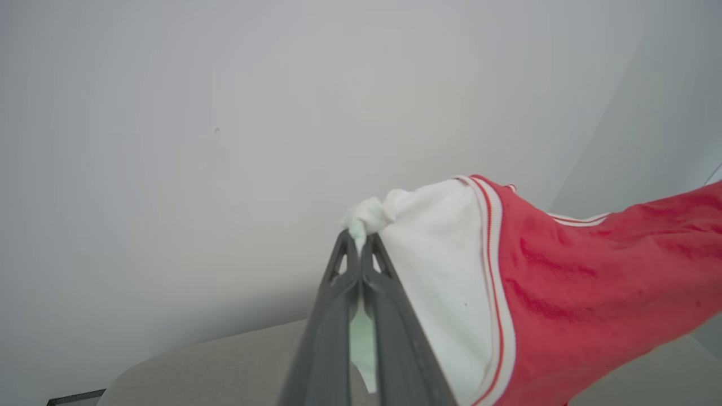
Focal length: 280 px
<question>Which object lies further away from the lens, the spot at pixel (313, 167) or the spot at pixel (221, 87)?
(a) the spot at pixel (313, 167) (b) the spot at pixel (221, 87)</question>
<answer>(a)</answer>
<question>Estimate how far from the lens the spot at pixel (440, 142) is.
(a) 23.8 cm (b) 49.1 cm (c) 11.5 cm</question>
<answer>(b)</answer>
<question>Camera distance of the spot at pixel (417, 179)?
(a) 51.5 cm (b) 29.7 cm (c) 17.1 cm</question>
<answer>(a)</answer>
